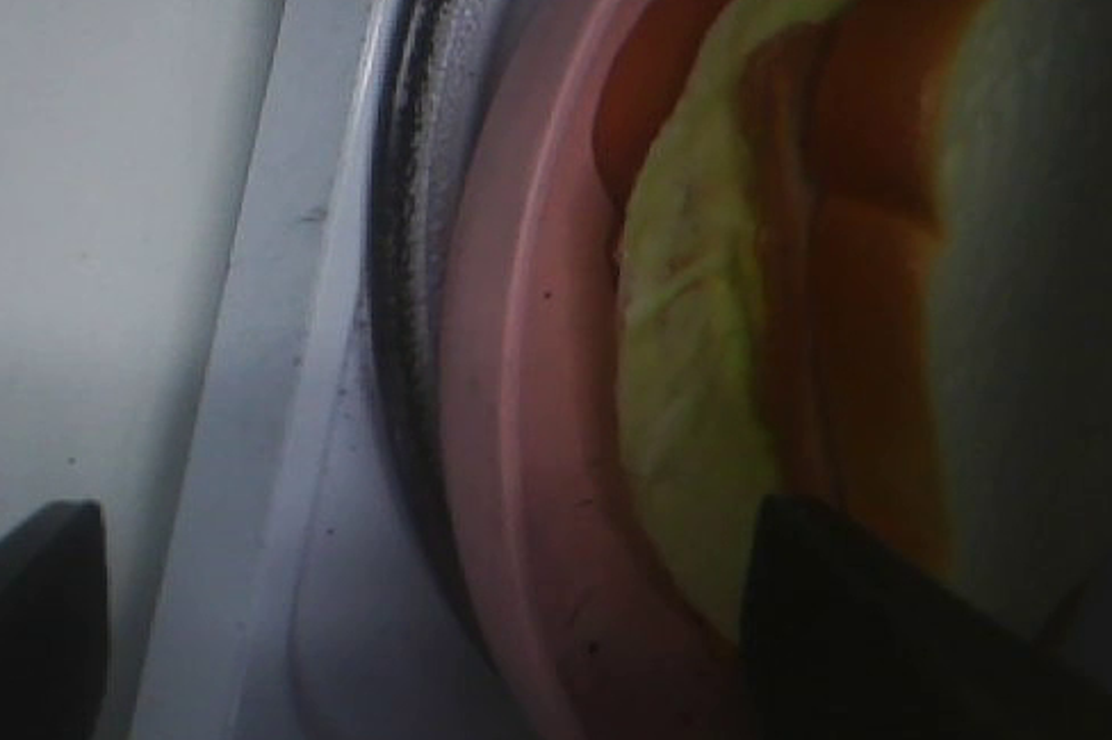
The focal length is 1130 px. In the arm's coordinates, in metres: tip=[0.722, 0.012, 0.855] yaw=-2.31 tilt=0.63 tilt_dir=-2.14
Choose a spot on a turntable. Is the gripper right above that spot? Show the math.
Turntable: pixel (411, 169)
Where the gripper would land: (66, 334)
Offset right in the picture ≈ 0.039 m
Offset up in the picture ≈ 0.033 m
Picture right, in the arm's axes = (cos(yaw), sin(yaw)) = (cos(-2.31), sin(-2.31)) = (-0.674, -0.739)
Picture up, in the arm's axes = (-sin(yaw), cos(yaw)) = (0.739, -0.674)
Move = offset right × picture right + offset up × picture up = 0.039 × (-0.674, -0.739) + 0.033 × (0.739, -0.674) = (-0.002, -0.051) m
Target = tip + move = (0.722, 0.012) + (-0.002, -0.051) = (0.720, -0.039) m
Distance to move = √((-0.002)² + (-0.051)²) = 0.051 m
Lined up (within 0.02 m)? 0.051 ≥ 0.02, so no
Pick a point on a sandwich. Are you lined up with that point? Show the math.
Sandwich: pixel (887, 242)
Where the gripper would land: (66, 334)
Offset right in the picture ≈ 0.107 m
Offset up in the picture ≈ 0.021 m
Picture right, in the arm's axes = (cos(yaw), sin(yaw)) = (cos(-2.31), sin(-2.31)) = (-0.674, -0.739)
Picture up, in the arm's axes = (-sin(yaw), cos(yaw)) = (0.739, -0.674)
Move = offset right × picture right + offset up × picture up = 0.107 × (-0.674, -0.739) + 0.021 × (0.739, -0.674) = (-0.057, -0.093) m
Target = tip + move = (0.722, 0.012) + (-0.057, -0.093) = (0.665, -0.081) m
Distance to move = √((-0.057)² + (-0.093)²) = 0.109 m
Lined up (within 0.02 m)? 0.109 ≥ 0.02, so no
